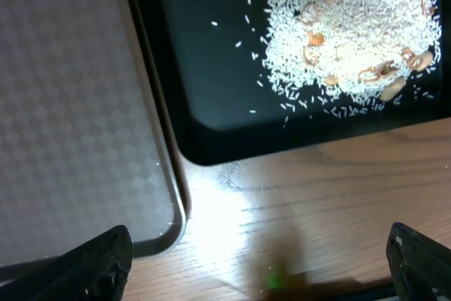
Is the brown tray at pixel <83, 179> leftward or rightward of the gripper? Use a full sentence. Aligning the TCP with the brown tray at pixel <83, 179> requires a shift to the left.
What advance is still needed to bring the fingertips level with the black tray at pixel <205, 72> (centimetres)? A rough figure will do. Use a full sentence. Along the tool axis, the black tray at pixel <205, 72> sits beyond the tool tip by 19 centimetres.
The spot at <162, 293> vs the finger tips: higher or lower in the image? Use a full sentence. The spot at <162, 293> is lower in the image.
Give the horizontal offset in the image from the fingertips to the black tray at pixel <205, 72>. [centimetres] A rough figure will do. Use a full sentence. The lateral move that lines the hand up with the black tray at pixel <205, 72> is 5 centimetres left.
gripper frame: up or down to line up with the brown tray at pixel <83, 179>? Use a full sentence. In the gripper's own frame, the vertical direction toward the brown tray at pixel <83, 179> is down.
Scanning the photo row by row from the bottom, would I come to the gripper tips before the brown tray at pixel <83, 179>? Yes.
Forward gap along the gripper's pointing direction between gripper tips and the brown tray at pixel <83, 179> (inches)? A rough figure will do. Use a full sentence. The axial distance from the jaws to the brown tray at pixel <83, 179> is 7 inches.
